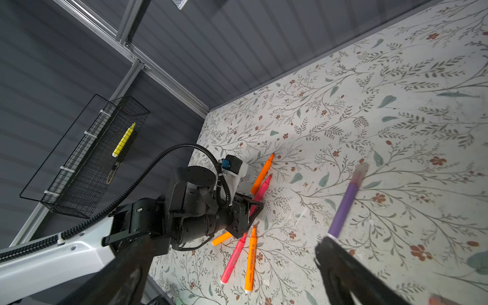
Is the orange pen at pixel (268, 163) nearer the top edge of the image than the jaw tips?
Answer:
Yes.
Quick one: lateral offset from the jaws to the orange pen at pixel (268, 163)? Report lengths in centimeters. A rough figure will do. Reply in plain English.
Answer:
Lining my fingers up with the orange pen at pixel (268, 163) takes a sideways move of 9 centimeters right.
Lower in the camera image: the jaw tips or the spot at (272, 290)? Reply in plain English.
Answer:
The spot at (272, 290) is lower in the camera image.
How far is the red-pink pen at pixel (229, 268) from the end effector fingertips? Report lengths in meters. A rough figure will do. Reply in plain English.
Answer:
The Euclidean distance from the gripper fingertips to the red-pink pen at pixel (229, 268) is 0.37 meters.
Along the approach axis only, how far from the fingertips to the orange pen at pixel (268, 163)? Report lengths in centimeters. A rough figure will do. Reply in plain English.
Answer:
Depth-wise, along the approach, the orange pen at pixel (268, 163) lies in front of the fingers by 33 centimeters.
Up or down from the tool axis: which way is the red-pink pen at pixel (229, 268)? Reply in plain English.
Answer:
In the gripper's own frame, pointing straight at the red-pink pen at pixel (229, 268) requires the gripper to move down.
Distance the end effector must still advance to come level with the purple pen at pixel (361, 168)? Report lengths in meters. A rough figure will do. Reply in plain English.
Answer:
For the fingertips to be even with the purple pen at pixel (361, 168), the arm must advance 0.19 meters.
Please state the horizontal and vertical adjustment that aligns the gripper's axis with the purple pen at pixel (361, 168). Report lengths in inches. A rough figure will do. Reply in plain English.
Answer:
The sideways and vertical offset from the gripper's axis to the purple pen at pixel (361, 168) is 9 inches right and 3 inches down.
